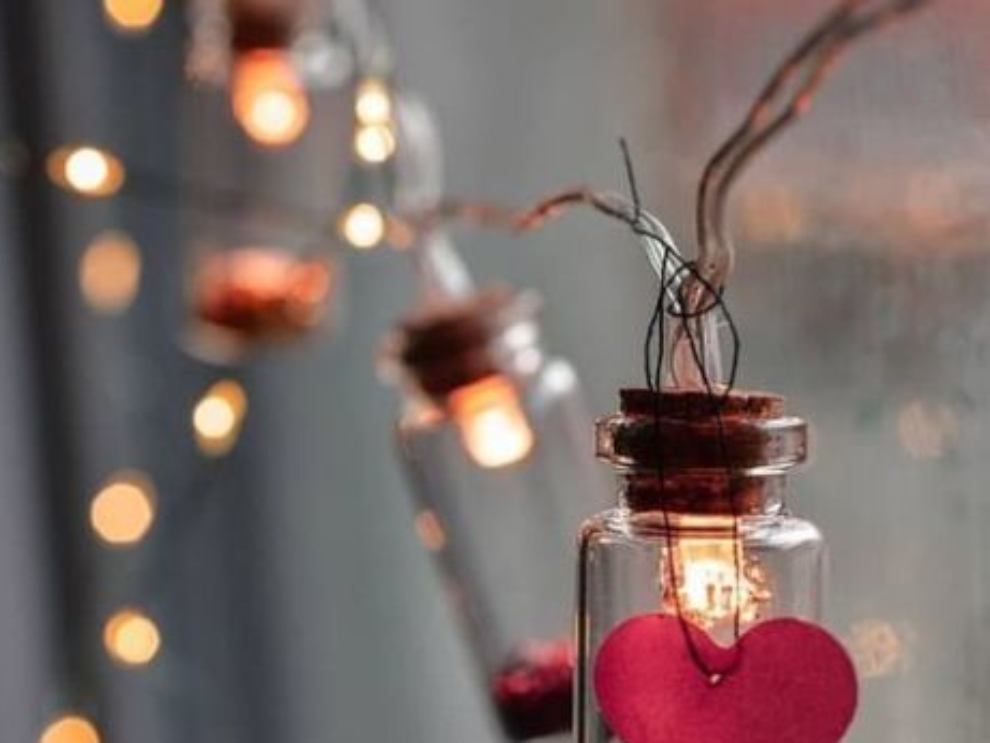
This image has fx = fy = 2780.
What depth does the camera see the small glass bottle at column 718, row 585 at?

242 millimeters

